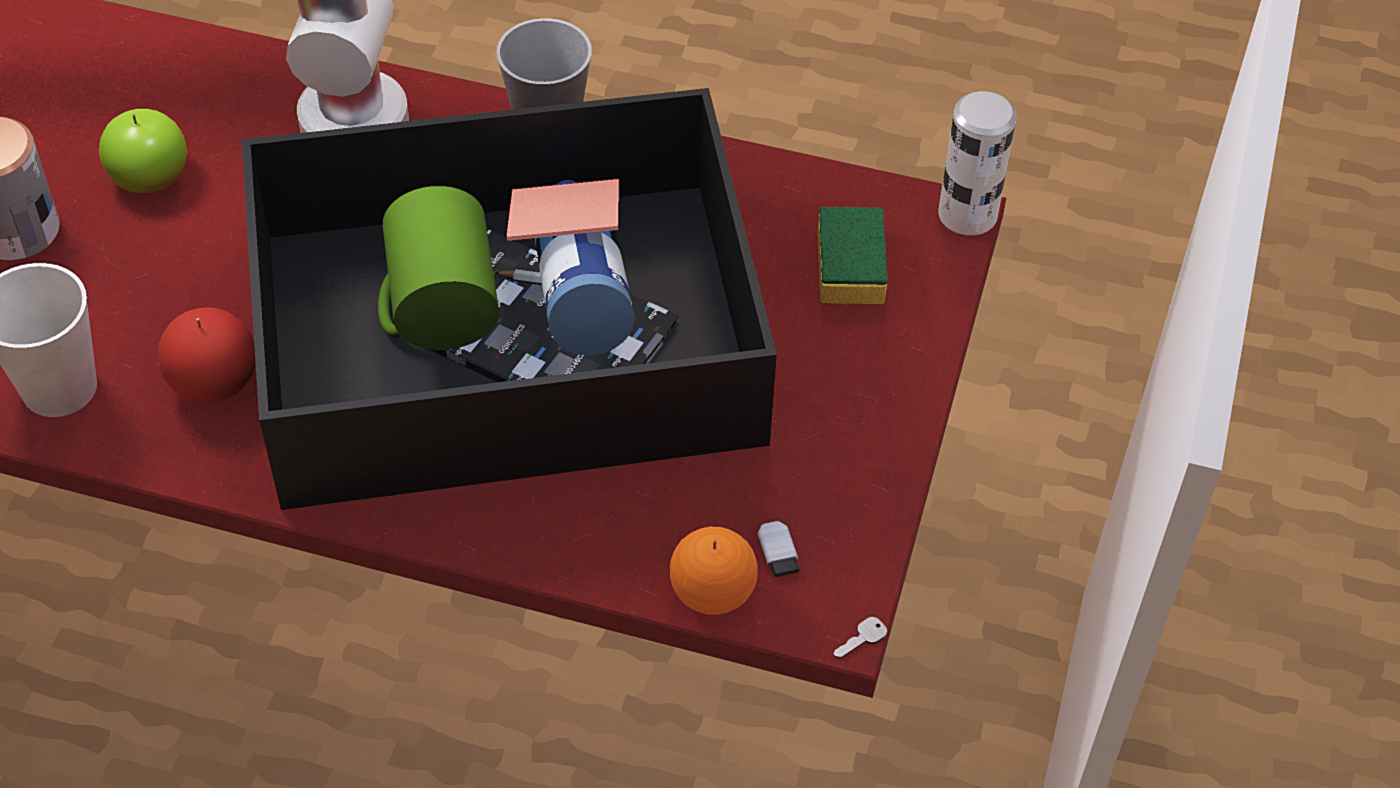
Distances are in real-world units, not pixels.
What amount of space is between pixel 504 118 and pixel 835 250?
306mm

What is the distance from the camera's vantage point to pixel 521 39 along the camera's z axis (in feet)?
6.381

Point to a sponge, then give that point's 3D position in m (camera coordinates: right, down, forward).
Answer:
[852,255], at (0.132, -0.120, 1.846)

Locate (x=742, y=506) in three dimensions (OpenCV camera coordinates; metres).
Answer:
(0.034, 0.091, 1.721)

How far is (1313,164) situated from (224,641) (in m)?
1.526

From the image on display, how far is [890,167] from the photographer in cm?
279.7

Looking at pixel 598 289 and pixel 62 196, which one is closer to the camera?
pixel 598 289

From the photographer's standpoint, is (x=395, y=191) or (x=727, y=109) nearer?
(x=395, y=191)

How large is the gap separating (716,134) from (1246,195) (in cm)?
51.7

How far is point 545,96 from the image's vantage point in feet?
6.250

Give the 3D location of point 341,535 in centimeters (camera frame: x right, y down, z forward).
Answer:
(-28.5, 11.3, 169.7)

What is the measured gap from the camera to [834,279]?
1829 mm

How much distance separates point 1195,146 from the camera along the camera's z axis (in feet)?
9.288

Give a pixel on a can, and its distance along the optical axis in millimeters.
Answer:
(976,162), 1828 millimeters

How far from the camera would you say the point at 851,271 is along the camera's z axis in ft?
6.019

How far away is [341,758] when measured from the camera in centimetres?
225.3

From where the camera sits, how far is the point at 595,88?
9.437ft

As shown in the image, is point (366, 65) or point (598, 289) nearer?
point (598, 289)

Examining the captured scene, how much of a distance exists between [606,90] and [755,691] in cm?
94.1
